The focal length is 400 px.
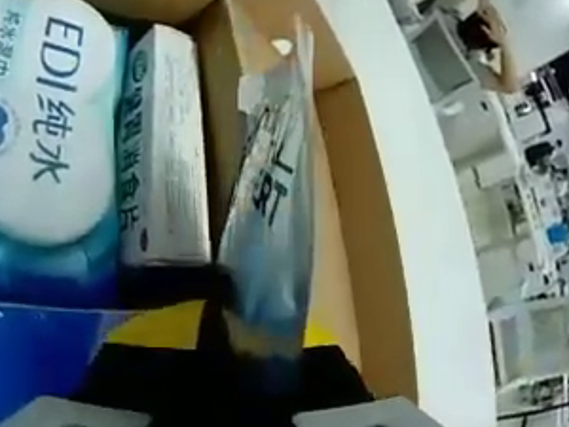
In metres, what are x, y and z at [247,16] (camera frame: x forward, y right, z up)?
(0.203, -0.018, 0.109)

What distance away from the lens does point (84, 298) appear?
13.2cm

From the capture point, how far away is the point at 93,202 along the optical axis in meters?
0.131

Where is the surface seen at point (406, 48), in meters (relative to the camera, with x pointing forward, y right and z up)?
(0.820, 0.289, 0.351)

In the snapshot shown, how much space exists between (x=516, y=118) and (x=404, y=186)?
494.0cm

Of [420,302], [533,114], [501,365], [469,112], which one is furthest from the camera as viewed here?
[533,114]

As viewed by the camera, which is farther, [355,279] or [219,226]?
[355,279]

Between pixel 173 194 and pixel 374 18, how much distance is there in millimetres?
703

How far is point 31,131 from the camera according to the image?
116 millimetres

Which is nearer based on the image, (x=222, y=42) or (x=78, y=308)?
(x=78, y=308)

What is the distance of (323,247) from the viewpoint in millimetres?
261

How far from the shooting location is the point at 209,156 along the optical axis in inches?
6.94

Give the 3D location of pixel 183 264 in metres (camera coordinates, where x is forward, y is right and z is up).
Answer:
(0.153, -0.039, -0.021)

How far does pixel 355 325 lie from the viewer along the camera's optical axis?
0.278m

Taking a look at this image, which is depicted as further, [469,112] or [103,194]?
[469,112]

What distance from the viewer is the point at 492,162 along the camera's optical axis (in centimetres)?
268.9

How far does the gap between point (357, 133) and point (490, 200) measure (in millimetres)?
4099

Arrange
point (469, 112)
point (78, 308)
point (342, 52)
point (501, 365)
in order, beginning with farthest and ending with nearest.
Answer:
point (469, 112) → point (501, 365) → point (342, 52) → point (78, 308)

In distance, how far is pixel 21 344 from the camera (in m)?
0.103

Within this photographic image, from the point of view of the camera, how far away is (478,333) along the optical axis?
2.187 ft

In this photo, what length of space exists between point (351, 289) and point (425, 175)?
39.4 cm

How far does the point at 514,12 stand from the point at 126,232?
513.2 cm

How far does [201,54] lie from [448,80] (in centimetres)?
198.4
